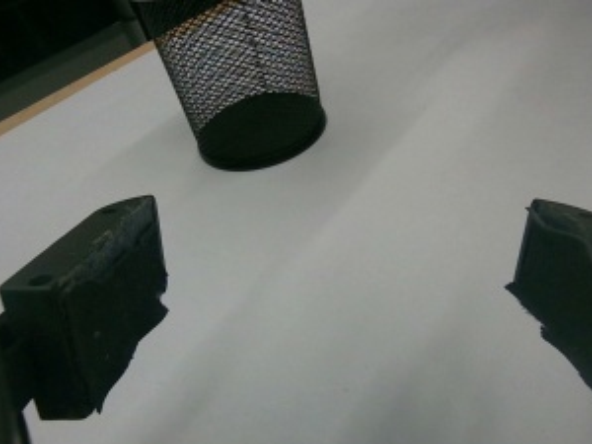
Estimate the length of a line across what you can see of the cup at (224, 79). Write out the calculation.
Real size ≈ 7.5 cm
Edge pixels: (176, 89), (311, 62)
Size in pixels = √((311 - 176)² + (89 - 62)²) = 138 px
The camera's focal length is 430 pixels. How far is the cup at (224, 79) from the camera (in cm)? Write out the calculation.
Depth = focal length × real size / size in pixels = 430 × 7.5 / 138 = 23.4 cm
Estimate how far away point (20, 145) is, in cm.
34.5
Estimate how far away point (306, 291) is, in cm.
17.7
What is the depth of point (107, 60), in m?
1.701
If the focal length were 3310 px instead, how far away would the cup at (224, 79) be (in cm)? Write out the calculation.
Depth = focal length × real size / size in pixels = 3310 × 7.5 / 138 = 179.9 cm
